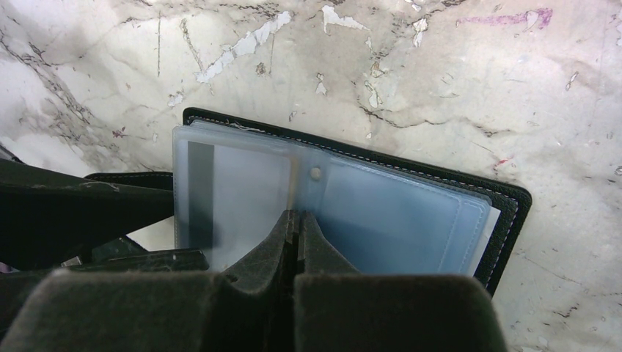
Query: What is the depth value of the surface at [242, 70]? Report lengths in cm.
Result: That's 14.7 cm.
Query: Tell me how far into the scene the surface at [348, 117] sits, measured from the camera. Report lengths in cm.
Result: Maybe 13.1 cm.
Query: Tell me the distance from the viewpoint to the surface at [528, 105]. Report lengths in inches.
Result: Maybe 4.1 in.
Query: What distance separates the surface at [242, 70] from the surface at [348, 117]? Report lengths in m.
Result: About 0.056 m, straight-line.
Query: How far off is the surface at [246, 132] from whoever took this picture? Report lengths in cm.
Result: That's 15.2 cm.
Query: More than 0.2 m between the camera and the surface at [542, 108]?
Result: no
